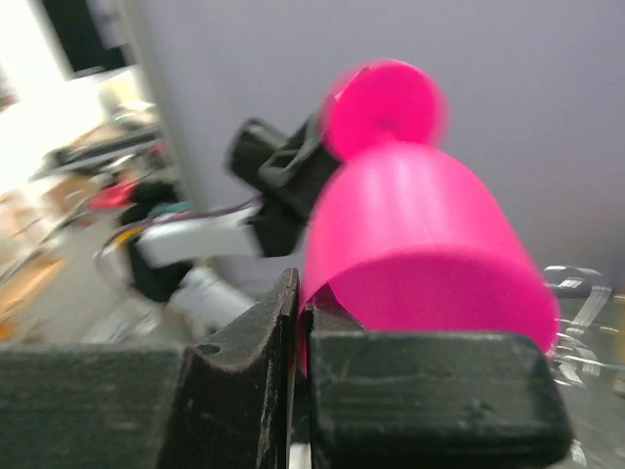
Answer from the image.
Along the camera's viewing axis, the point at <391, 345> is 34mm out.
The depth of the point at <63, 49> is 793mm.
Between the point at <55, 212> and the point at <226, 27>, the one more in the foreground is the point at <226, 27>.
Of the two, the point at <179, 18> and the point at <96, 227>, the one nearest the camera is the point at <179, 18>.
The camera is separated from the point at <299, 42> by 646mm.
